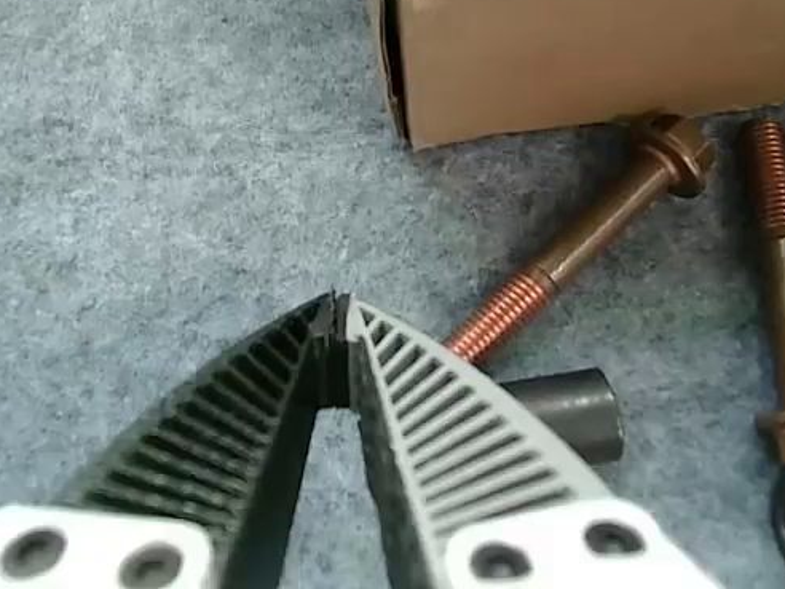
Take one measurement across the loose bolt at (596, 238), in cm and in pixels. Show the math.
Actual size ≈ 5.6 cm
Edge pixels: (516, 330), (696, 125)
Size in the image = √((696 - 516)² + (330 - 125)²) = 273 px
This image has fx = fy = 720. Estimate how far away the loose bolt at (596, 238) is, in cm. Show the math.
Distance from the camera = focal length · actual size / size in the image = 720 · 5.6 / 273 = 14.8 cm
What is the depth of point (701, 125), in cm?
16.1
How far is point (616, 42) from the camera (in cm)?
12.7
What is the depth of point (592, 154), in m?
0.16
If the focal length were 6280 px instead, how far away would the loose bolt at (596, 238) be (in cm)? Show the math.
Distance from the camera = focal length · actual size / size in the image = 6280 · 5.6 / 273 = 128.8 cm
